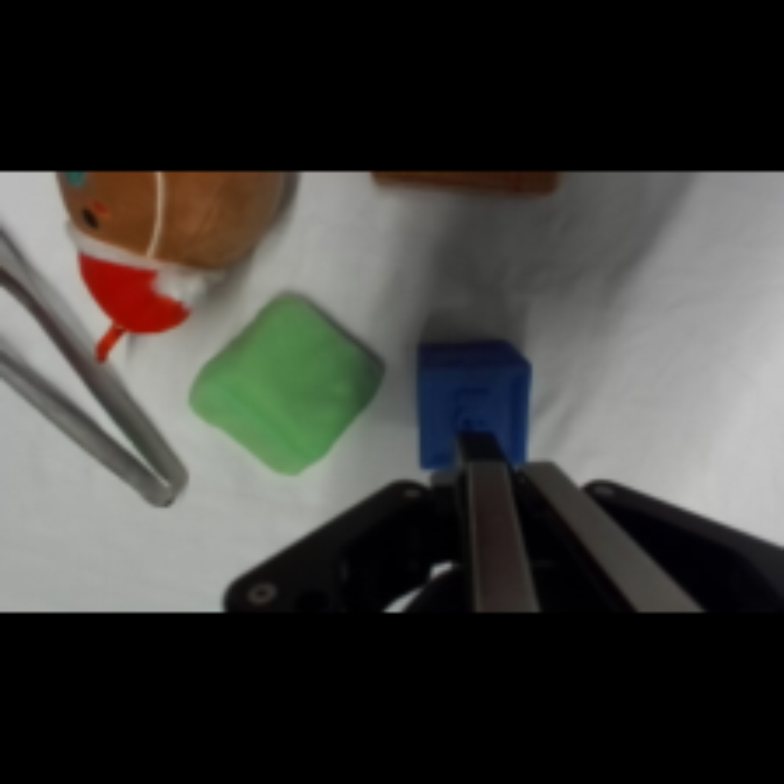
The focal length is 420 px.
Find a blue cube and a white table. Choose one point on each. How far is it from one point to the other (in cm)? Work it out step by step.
Blue cube: pixel (474, 400), depth ≈ 21.4 cm
White table: pixel (701, 351), depth ≈ 25.3 cm
Difference in the image plane ≈ 14.7 cm
Depth difference = 25.3 − 21.4 = 3.9 cm
Total distance = √(difference in the image plane² + depth difference²) = √(14.7² + 3.9²) = 15.2 cm
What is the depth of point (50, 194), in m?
0.236
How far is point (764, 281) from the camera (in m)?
0.239
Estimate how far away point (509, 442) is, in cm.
22.0
